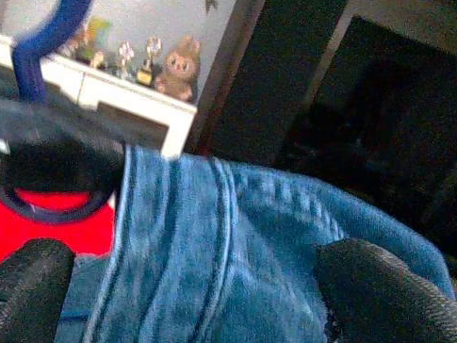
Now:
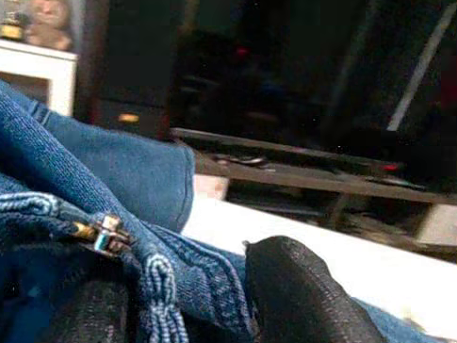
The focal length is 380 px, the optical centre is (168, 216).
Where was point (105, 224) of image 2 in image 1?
moved
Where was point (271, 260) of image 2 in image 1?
on the gripper
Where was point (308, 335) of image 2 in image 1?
on the gripper
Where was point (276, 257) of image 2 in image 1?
on the gripper
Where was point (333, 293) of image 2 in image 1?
on the gripper
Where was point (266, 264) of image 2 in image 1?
on the gripper
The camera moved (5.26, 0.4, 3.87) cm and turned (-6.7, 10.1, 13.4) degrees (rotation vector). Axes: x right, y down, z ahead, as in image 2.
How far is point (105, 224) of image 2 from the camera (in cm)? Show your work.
Same point in image 1: it moved, so can't triangulate
Depth ≈ 7.9 cm
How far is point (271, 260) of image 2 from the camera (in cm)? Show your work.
Same point in image 1: it moves with the camera, so can't triangulate
Depth ≈ 8.5 cm
